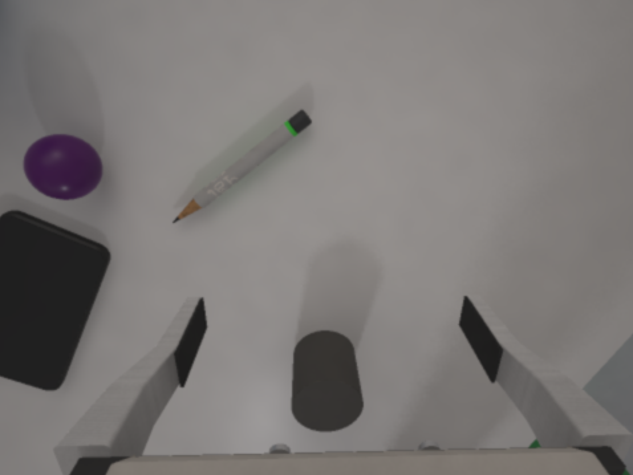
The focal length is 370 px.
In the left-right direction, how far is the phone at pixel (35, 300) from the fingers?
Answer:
I'd say 21.5 cm left.
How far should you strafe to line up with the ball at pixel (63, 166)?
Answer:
That's 14.9 cm left.
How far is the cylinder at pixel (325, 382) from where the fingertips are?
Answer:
It measures 13.2 cm.
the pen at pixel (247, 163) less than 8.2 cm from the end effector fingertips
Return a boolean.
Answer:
false
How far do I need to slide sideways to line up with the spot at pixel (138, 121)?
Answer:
Looks like 11.9 cm left.
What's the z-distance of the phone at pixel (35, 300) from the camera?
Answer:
The camera is 27.6 cm from the phone at pixel (35, 300).
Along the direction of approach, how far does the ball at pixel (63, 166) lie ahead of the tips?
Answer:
Roughly 8.3 cm ahead of the tips.
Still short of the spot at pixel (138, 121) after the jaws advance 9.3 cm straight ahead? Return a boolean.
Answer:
true
